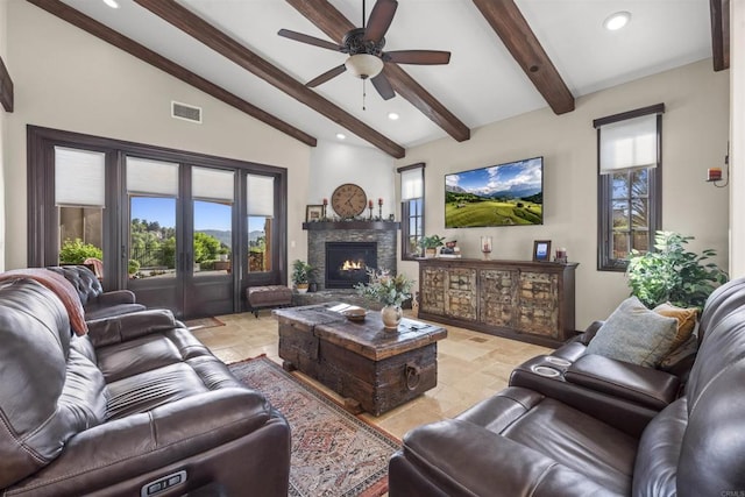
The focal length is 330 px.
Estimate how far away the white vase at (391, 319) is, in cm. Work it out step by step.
Edge pixels: (391, 305), (391, 330)
Physical span ≈ 19.8 cm
Span in the image = 330 - 305 = 25 px
Distance = focal length × physical span / span in the image = 330 × 19.8 / 25 = 261.4 cm
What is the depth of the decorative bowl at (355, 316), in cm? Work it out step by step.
Edge pixels: (344, 316), (366, 314)
Physical span ≈ 18.9 cm
Span in the image = √((366 - 344)² + (316 - 314)²) = 22 px
Distance = focal length × physical span / span in the image = 330 × 18.9 / 22 = 283.5 cm
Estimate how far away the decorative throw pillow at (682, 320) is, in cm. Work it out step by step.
Edge pixels: (661, 303), (680, 346)
Physical span ≈ 23.2 cm
Span in the image = √((680 - 661)² + (346 - 303)²) = 47 px
Distance = focal length × physical span / span in the image = 330 × 23.2 / 47 = 162.9 cm
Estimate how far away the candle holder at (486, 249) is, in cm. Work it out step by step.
Edge pixels: (486, 236), (486, 260)
Physical span ≈ 32.7 cm
Span in the image = 260 - 236 = 24 px
Distance = focal length × physical span / span in the image = 330 × 32.7 / 24 = 449.6 cm
